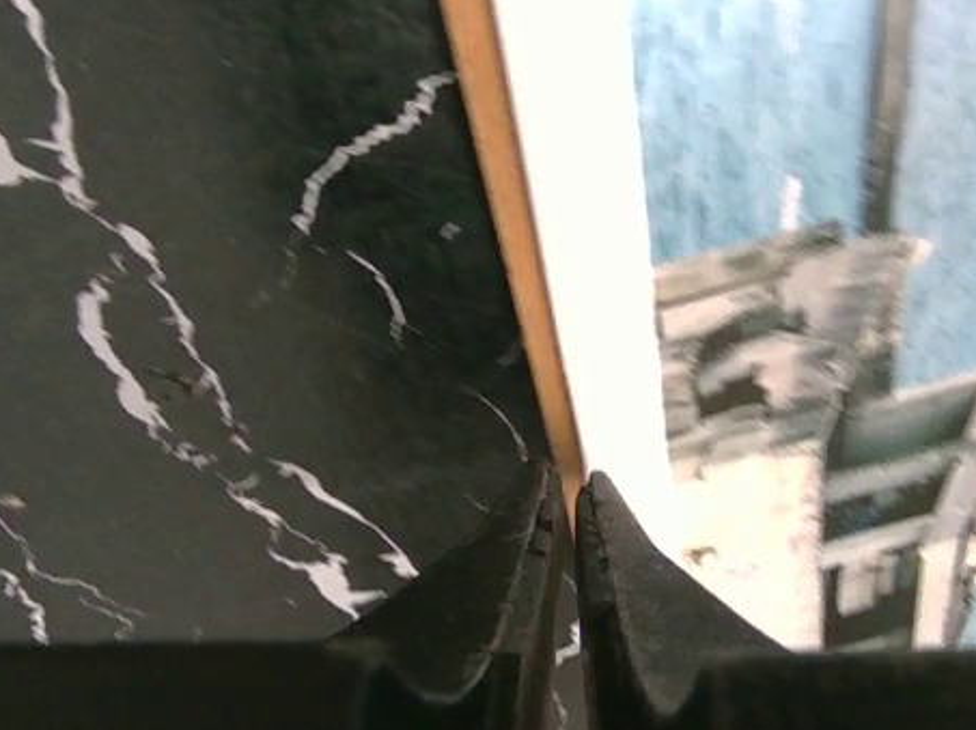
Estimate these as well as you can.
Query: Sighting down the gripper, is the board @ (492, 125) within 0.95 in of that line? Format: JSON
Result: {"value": false}
